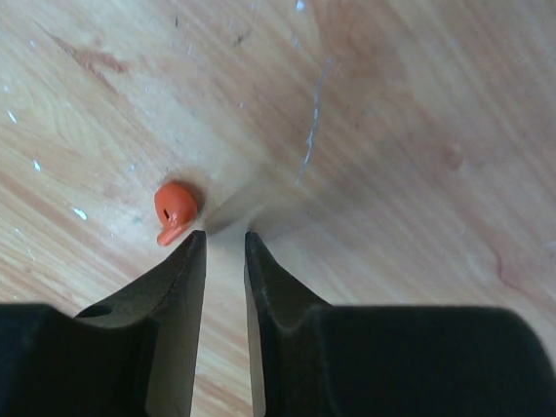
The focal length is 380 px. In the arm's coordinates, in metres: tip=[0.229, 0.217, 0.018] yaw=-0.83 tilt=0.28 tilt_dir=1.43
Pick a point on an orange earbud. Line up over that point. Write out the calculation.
Orange earbud: pixel (176, 204)
Going straight down, the gripper lands at: (226, 235)
Offset right in the picture ≈ -0.018 m
Offset up in the picture ≈ 0.018 m
Picture right, in the arm's axes = (cos(yaw), sin(yaw)) = (cos(-0.83), sin(-0.83)) = (0.675, -0.738)
Picture up, in the arm's axes = (-sin(yaw), cos(yaw)) = (0.738, 0.675)
Move = offset right × picture right + offset up × picture up = -0.018 × (0.675, -0.738) + 0.018 × (0.738, 0.675) = (0.001, 0.025) m
New position = tip + move = (0.229, 0.217) + (0.001, 0.025) = (0.230, 0.242) m
Length of the move = √(0.001² + 0.025²) = 0.025 m
Already lined up (within 0.02 m)? 0.025 ≥ 0.02, so no
